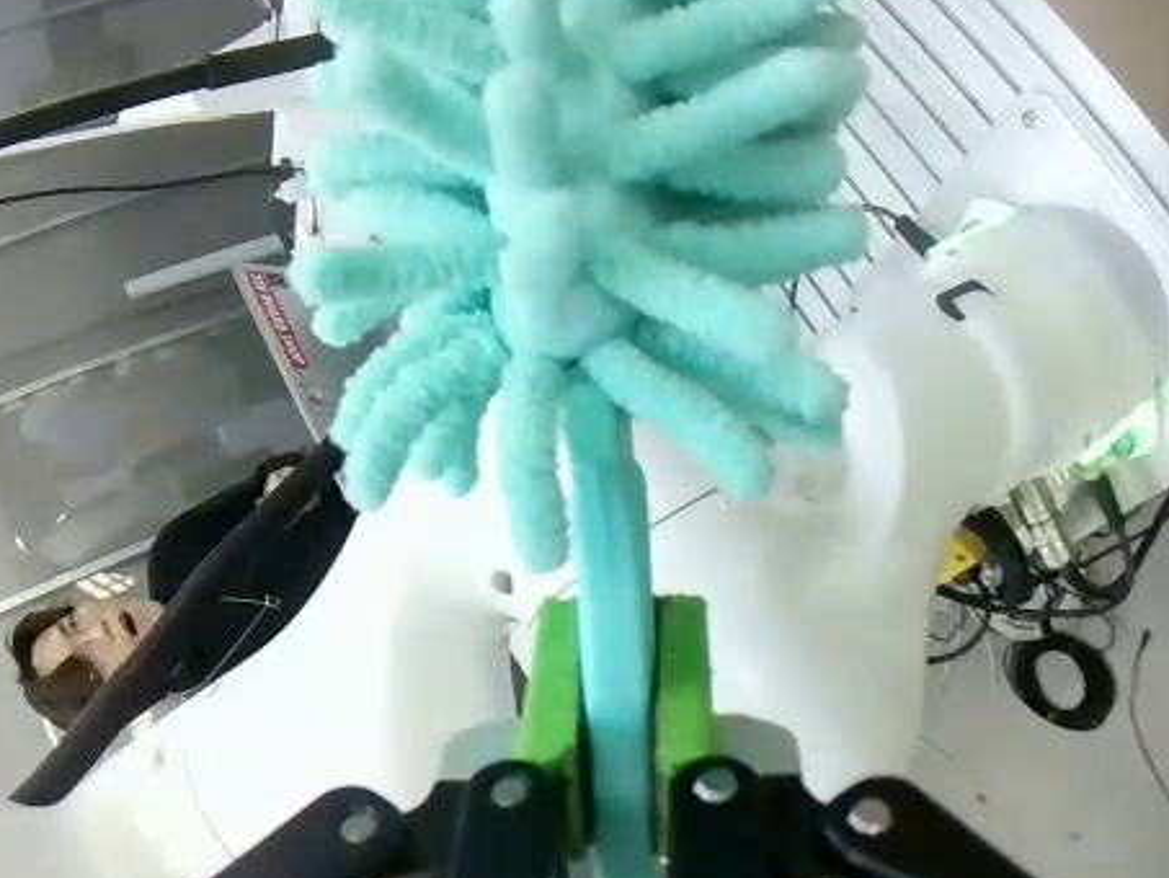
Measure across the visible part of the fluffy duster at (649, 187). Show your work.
Actual size ~ 6.7 cm
Edges: (310, 187), (839, 187)
Size in the image = 839 - 310 = 529 px
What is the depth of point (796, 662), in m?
0.300
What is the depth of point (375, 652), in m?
0.332
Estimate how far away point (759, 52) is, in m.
0.102
